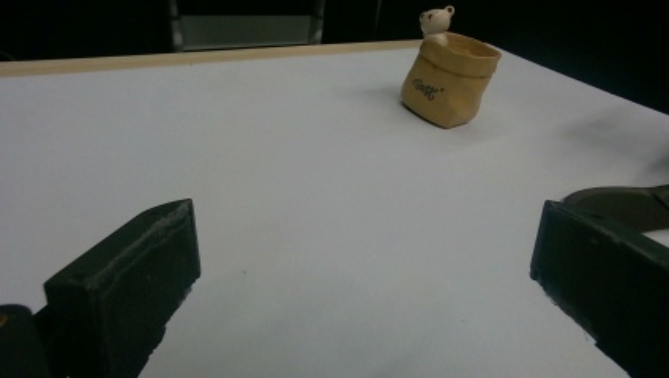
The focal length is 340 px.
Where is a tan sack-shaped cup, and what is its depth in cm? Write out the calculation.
Location: (453, 66)
Opposite edges: (414, 65), (481, 92)
Size in pixels = √((481 − 414)² + (92 − 65)²) = 72 px
True size ≈ 7.3 cm
Depth = focal length × true size ÷ size in pixels = 340 × 7.3 ÷ 72 = 34.5 cm
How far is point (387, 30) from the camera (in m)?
1.633
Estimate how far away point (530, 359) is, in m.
0.171
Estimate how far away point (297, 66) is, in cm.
43.5
